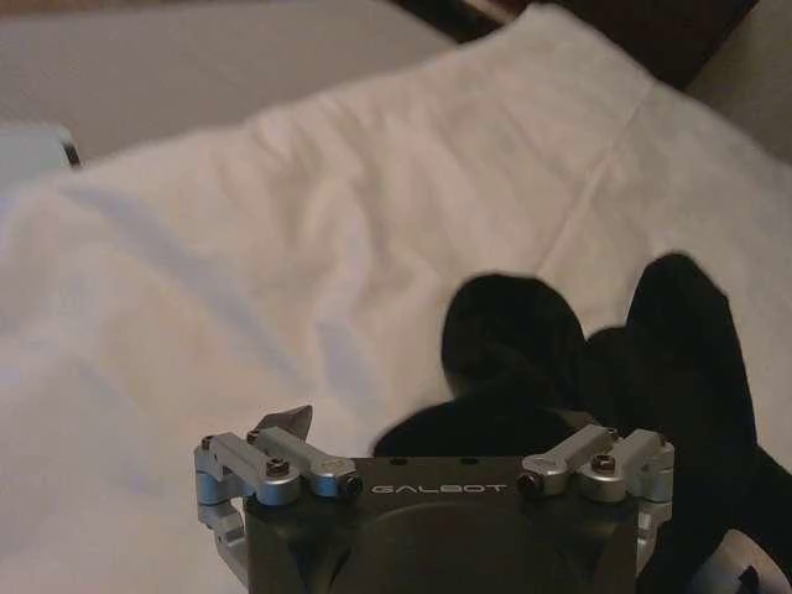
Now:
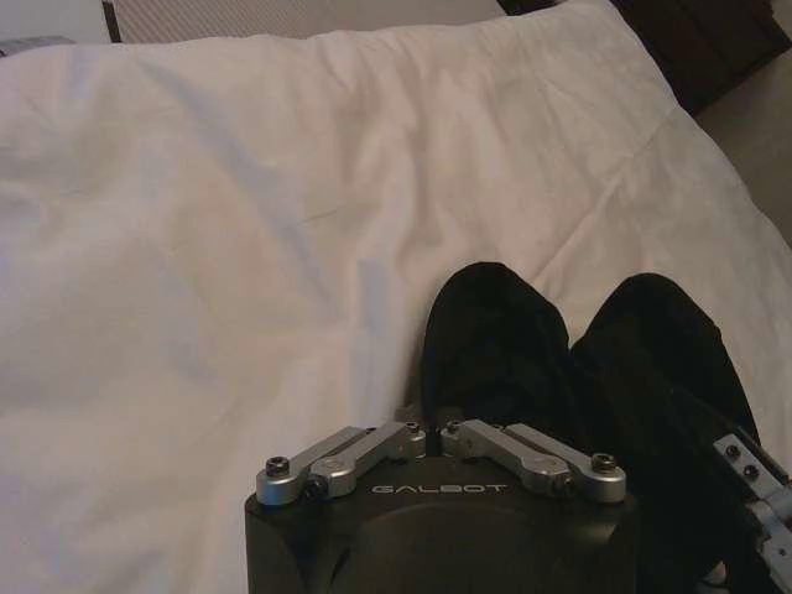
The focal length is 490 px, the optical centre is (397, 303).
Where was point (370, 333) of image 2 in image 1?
[338, 397]
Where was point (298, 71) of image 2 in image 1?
[229, 154]
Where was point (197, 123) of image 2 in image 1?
[125, 230]
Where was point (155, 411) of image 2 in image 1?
[97, 541]
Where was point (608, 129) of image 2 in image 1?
[580, 124]
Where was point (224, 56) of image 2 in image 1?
[150, 160]
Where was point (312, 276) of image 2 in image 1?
[266, 352]
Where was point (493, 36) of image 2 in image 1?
[437, 71]
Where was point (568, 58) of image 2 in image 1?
[523, 70]
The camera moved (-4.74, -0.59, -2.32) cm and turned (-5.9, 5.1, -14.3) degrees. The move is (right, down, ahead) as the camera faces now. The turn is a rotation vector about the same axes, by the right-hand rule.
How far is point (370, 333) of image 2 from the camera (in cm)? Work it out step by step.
Same point in image 1: (338, 397)
Lens distortion: small
With the camera's turn undone = (338, 397) rotated by (5.9, -5.1, 14.3) degrees = (279, 324)
Parallax in x = 279 − 370 = -91 px
Pixels from centre = 279 − 397 = -118 px
Depth = (focal length × move right − pixels from centre × move ahead) ÷ parallax = (490 × (-4.74) − (-118) × (-2.32)) ÷ (-91) = (-2322.6 − 273.76) ÷ (-91) = -2596.36 ÷ (-91) = 28.5 cm
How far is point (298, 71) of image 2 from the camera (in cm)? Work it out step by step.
Same point in image 1: (229, 154)
Lens distortion: small
With the camera's turn undone = (229, 154) rotated by (5.9, -5.1, 14.3) degrees = (223, 45)
Parallax in x = 223 − 298 = -75 px
Pixels from centre = 223 − 397 = -174 px
Depth = (focal length × move right − pixels from centre × move ahead) ÷ parallax = (490 × (-4.74) − (-174) × (-2.32)) ÷ (-75) = (-2322.6 − 403.68) ÷ (-75) = -2726.28 ÷ (-75) = 36.4 cm
